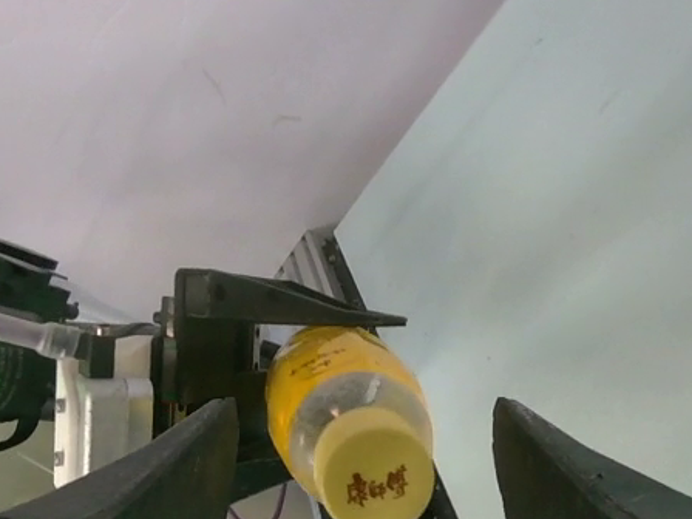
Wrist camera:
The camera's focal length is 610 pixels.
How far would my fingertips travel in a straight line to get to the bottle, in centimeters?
2
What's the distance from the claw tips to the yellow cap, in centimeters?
2
